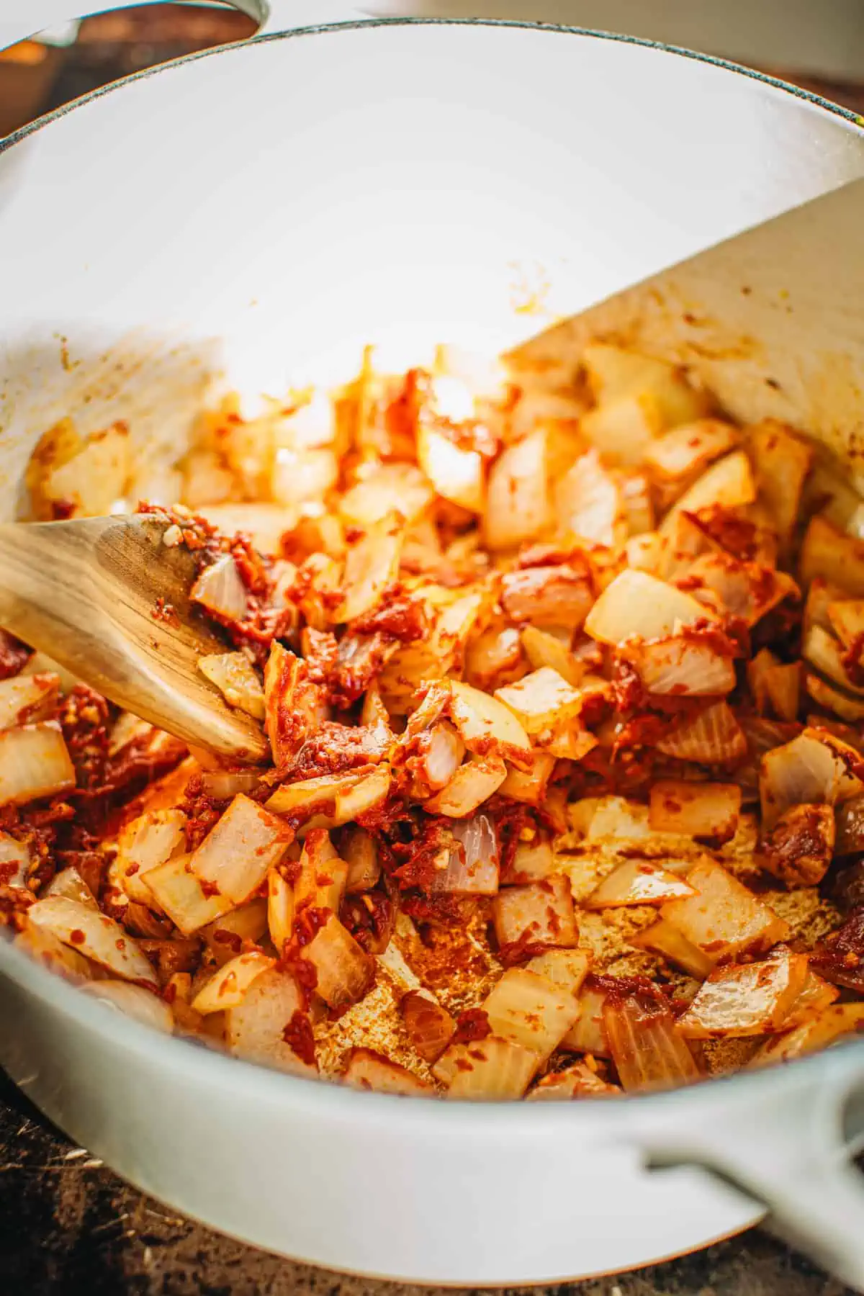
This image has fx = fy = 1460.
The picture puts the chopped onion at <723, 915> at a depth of 300 millimeters.
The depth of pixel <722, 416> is 388 millimeters.
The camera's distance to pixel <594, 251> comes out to 367 millimeters.
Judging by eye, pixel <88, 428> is 361 millimeters from the camera.
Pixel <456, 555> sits 383 millimeters from the camera.
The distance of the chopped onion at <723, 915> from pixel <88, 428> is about 191 millimeters.
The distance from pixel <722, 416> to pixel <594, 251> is 57 millimeters.
